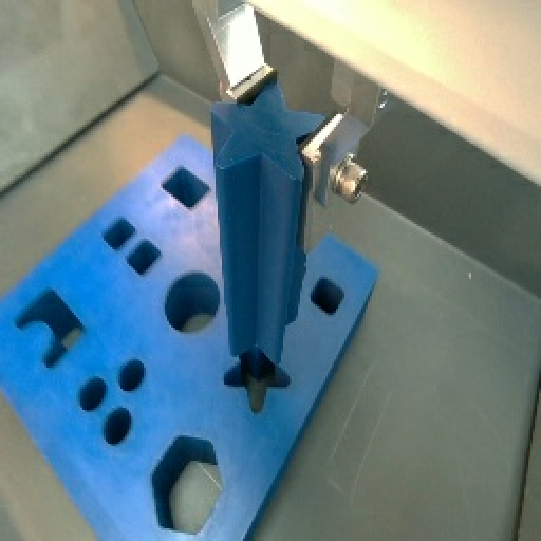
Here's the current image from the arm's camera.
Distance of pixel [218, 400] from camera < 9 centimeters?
no
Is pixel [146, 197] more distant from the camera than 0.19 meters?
yes
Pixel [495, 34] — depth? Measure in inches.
2.3
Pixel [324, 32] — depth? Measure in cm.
7.9
